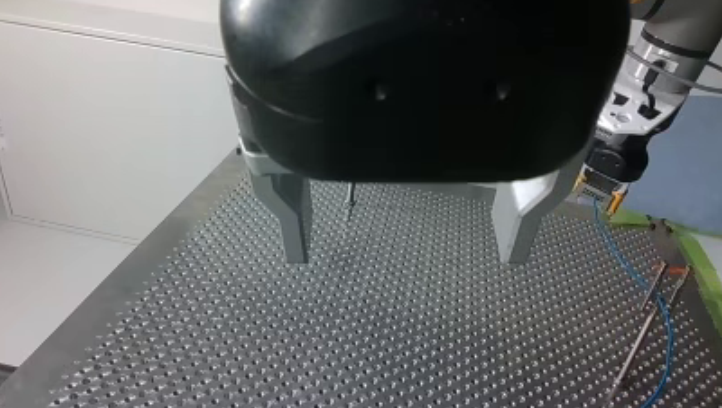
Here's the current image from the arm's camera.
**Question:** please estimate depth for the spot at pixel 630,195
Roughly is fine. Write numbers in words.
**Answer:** One hundred nine centimetres

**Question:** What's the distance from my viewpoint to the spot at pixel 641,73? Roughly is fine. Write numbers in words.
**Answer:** Fifty-eight centimetres

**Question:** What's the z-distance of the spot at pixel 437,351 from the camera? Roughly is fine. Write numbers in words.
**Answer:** Sixty-four centimetres

